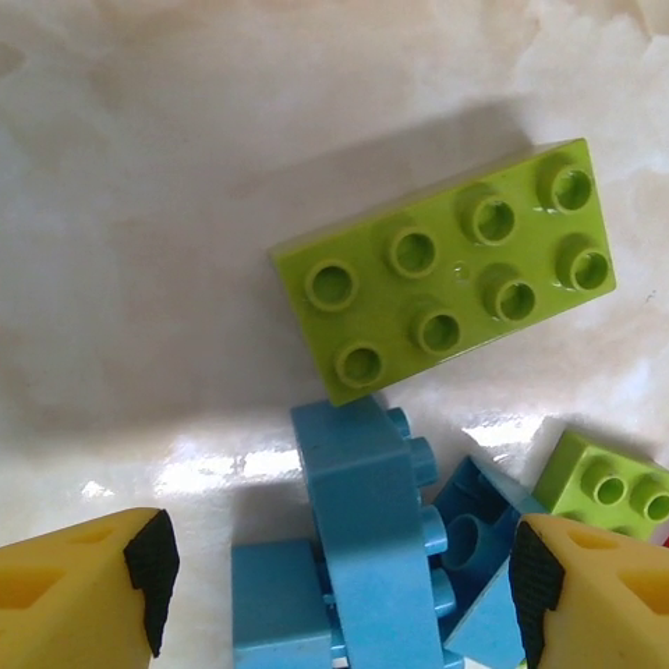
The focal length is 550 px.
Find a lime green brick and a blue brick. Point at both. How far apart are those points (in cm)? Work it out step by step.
Lime green brick: pixel (397, 291), depth ≈ 10.3 cm
Blue brick: pixel (367, 467), depth ≈ 9.9 cm
Offset in the image plane ≈ 3.2 cm
Depth offset = 10.3 - 9.9 = 0.4 cm
Total distance = √(offset in the image plane² + depth offset²) = √(3.2² + 0.4²) = 3.2 cm
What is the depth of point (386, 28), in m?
0.11
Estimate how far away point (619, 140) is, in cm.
12.4
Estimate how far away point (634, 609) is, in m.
0.06
